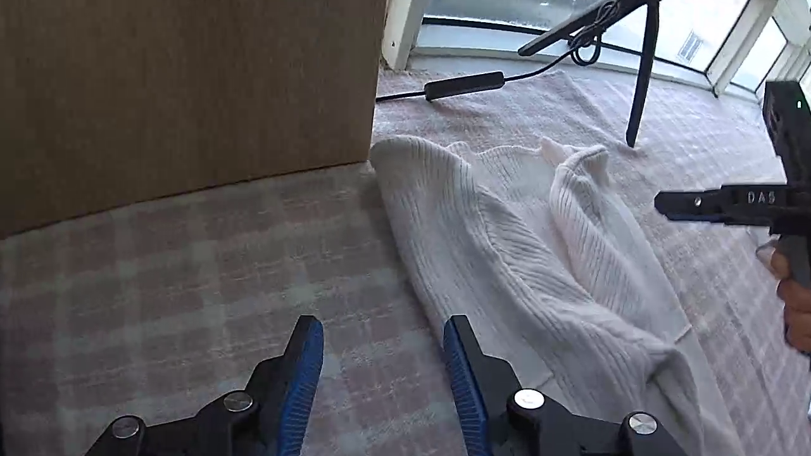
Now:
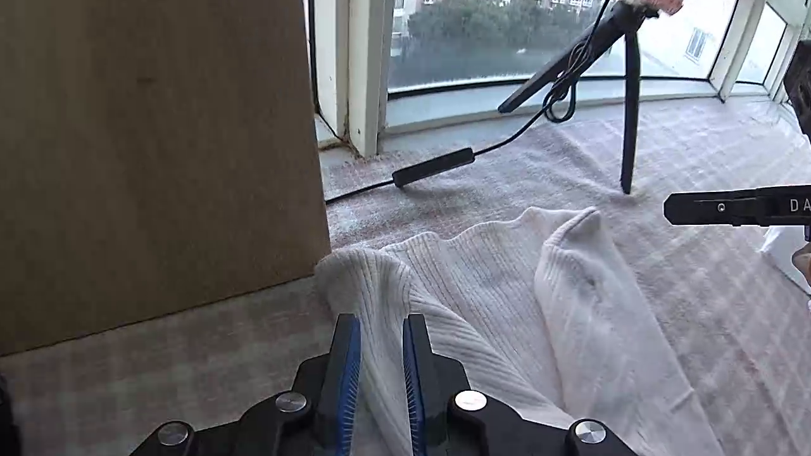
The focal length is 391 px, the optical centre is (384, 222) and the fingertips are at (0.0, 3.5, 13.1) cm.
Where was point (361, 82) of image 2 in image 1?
[404, 1]
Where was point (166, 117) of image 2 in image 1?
out of view
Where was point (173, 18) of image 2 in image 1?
out of view
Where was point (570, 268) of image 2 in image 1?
[581, 196]
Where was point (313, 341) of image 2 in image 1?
[350, 225]
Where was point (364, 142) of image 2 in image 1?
[397, 56]
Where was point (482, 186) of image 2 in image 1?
[505, 114]
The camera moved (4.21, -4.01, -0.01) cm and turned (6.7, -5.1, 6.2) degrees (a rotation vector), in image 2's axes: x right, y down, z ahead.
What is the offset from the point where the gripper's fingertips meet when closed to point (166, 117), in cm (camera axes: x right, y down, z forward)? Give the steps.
In image 1: out of view, so can't triangulate
Depth ≈ 16.0 cm
Right of the camera ≈ -10.4 cm
Down from the camera ≈ -5.0 cm
From the fingertips = (right, down, depth) - fingertips = (-10.4, -5.0, 16.0) - (0.0, 3.5, 13.1) = (-10.4, -8.5, 2.9) cm
Is that point where the fingertips would close? no
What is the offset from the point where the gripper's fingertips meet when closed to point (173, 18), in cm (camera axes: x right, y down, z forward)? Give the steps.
In image 1: out of view, so can't triangulate
Depth ≈ 13.6 cm
Right of the camera ≈ -9.3 cm
Down from the camera ≈ -9.0 cm
From the fingertips = (right, down, depth) - fingertips = (-9.3, -9.0, 13.6) - (0.0, 3.5, 13.1) = (-9.3, -12.5, 0.5) cm
Is that point where the fingertips would close? no
